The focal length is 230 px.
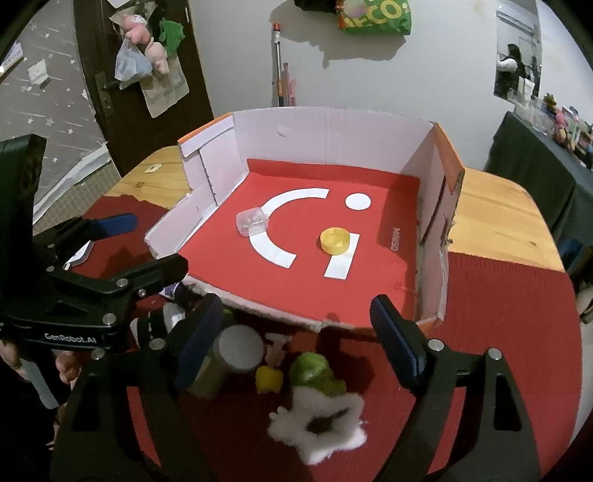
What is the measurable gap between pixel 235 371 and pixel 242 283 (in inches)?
3.43

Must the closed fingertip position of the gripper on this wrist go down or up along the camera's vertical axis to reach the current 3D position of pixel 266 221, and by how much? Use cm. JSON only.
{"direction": "up", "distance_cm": 5.8}

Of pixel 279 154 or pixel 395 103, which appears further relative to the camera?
pixel 395 103

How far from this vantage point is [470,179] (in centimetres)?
31.5

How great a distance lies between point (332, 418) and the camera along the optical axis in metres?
0.114

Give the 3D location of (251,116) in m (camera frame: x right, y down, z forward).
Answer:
(-0.065, -0.178, 0.292)

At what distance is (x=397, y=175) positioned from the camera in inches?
10.75

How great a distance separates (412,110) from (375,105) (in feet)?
0.750

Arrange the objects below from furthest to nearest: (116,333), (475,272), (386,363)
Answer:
1. (475,272)
2. (386,363)
3. (116,333)

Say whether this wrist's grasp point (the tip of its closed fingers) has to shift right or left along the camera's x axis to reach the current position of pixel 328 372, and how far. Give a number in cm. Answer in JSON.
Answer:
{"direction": "right", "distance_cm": 2.1}

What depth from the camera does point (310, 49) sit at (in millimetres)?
1029

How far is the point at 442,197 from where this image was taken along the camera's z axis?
0.179m

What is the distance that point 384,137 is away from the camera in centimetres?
24.9

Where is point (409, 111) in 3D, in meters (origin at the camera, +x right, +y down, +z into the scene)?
(0.679, -0.764, 1.087)

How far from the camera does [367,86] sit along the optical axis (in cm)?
108.4

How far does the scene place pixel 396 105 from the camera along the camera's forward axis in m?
1.097

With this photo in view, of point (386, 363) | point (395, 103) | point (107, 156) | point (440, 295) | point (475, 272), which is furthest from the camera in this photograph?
point (395, 103)

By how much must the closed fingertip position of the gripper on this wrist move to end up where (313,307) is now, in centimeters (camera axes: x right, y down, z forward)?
(1.4, 2.1, 6.0)

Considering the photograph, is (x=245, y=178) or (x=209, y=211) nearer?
(x=209, y=211)

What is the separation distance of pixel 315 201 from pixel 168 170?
0.379 m

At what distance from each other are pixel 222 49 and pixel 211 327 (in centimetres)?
181.6

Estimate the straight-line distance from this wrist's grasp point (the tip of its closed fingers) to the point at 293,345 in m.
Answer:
0.068

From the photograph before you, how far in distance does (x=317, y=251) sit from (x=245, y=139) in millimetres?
210

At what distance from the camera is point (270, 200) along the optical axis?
30.8cm

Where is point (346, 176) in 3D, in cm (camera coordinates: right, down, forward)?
(7.1, -8.9, 30.5)

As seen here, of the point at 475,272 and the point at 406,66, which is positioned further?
the point at 406,66

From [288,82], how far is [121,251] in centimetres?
143.2
